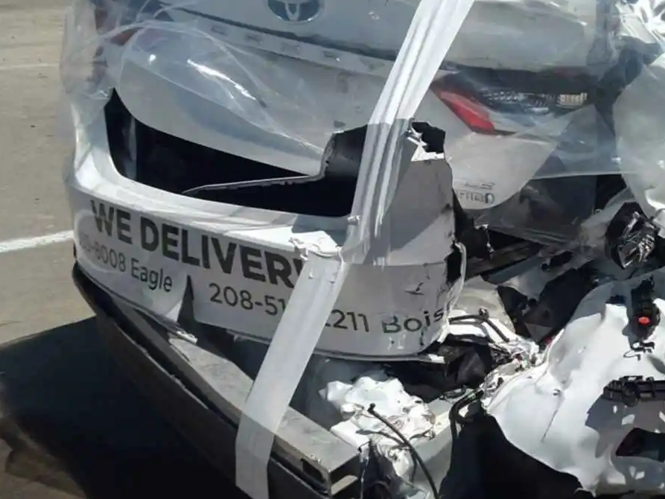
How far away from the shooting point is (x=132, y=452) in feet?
11.9

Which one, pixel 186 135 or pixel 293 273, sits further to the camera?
pixel 186 135

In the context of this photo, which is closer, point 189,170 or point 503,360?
point 503,360

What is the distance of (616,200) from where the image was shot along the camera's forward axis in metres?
2.59

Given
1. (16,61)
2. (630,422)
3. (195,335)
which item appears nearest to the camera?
(630,422)

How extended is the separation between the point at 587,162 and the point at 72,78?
1.62 meters

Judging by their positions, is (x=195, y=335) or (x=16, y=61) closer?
(x=195, y=335)

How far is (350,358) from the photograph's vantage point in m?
2.51

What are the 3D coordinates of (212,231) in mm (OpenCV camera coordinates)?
(-271, -40, 2626)

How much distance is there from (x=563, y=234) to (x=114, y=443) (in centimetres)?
173

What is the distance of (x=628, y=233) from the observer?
2515 millimetres

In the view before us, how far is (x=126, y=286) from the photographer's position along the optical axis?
9.65ft

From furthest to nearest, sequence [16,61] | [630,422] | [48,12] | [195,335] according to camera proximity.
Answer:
[48,12] → [16,61] → [195,335] → [630,422]

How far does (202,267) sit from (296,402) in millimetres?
384

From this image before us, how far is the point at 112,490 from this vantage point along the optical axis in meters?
3.44

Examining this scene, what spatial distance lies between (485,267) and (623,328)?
48 cm

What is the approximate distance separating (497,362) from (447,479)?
0.28 m

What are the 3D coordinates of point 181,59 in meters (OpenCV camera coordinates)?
(-0.39, -0.49, 2.99)

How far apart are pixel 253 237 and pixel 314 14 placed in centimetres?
60

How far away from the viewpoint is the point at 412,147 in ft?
7.79

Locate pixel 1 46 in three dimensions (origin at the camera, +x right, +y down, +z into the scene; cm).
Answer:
(-266, -164, 942)

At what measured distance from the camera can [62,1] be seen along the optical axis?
11616 millimetres

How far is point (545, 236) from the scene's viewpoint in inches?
106
